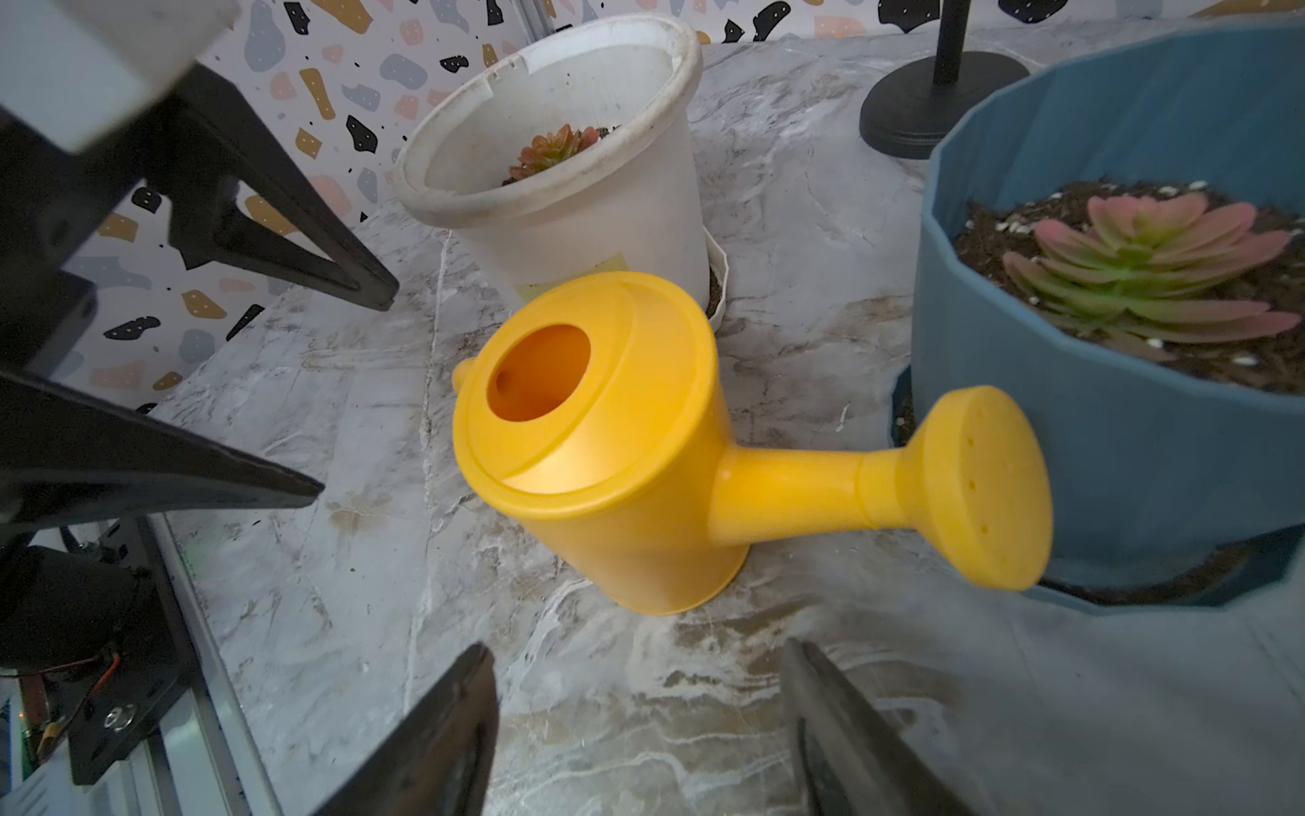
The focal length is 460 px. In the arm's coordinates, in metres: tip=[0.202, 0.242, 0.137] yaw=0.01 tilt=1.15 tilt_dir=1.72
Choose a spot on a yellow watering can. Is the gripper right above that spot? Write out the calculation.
Yellow watering can: pixel (599, 436)
Going straight down, the gripper lands at: (738, 727)
Gap right in the image ≈ -0.013 m
Gap up in the image ≈ 0.057 m
Image right, in the arm's axes = (cos(yaw), sin(yaw)) = (cos(0.01), sin(0.01)) = (1.000, 0.010)
Image up, in the arm's axes = (-sin(yaw), cos(yaw)) = (-0.010, 1.000)
Move = gap right * image right + gap up * image up = -0.013 * (1.000, 0.010) + 0.057 * (-0.010, 1.000) = (-0.014, 0.057) m
Target = tip + move = (0.202, 0.242) + (-0.014, 0.057) = (0.188, 0.299) m
Length of the move = sqrt((-0.014)^2 + 0.057^2) = 0.059 m
Lined up (within 0.02 m)? 0.059 >= 0.02, so no
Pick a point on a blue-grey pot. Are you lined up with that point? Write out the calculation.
Blue-grey pot: pixel (1129, 460)
Going straight down, the gripper lands at: (738, 727)
Gap right in the image ≈ 0.117 m
Gap up in the image ≈ 0.041 m
Image right, in the arm's axes = (cos(yaw), sin(yaw)) = (cos(0.01), sin(0.01)) = (1.000, 0.010)
Image up, in the arm's axes = (-sin(yaw), cos(yaw)) = (-0.010, 1.000)
Move = gap right * image right + gap up * image up = 0.117 * (1.000, 0.010) + 0.041 * (-0.010, 1.000) = (0.117, 0.042) m
Target = tip + move = (0.202, 0.242) + (0.117, 0.042) = (0.319, 0.284) m
Length of the move = sqrt(0.117^2 + 0.042^2) = 0.124 m
Lined up (within 0.02 m)? 0.124 >= 0.02, so no
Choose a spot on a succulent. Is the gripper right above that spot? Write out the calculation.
Succulent: pixel (1143, 270)
Going straight down, the gripper lands at: (738, 727)
Gap right in the image ≈ 0.150 m
Gap up in the image ≈ 0.098 m
Image right, in the arm's axes = (cos(yaw), sin(yaw)) = (cos(0.01), sin(0.01)) = (1.000, 0.010)
Image up, in the arm's axes = (-sin(yaw), cos(yaw)) = (-0.010, 1.000)
Move = gap right * image right + gap up * image up = 0.150 * (1.000, 0.010) + 0.098 * (-0.010, 1.000) = (0.149, 0.100) m
Target = tip + move = (0.202, 0.242) + (0.149, 0.100) = (0.351, 0.342) m
Length of the move = sqrt(0.149^2 + 0.100^2) = 0.179 m
Lined up (within 0.02 m)? 0.179 >= 0.02, so no
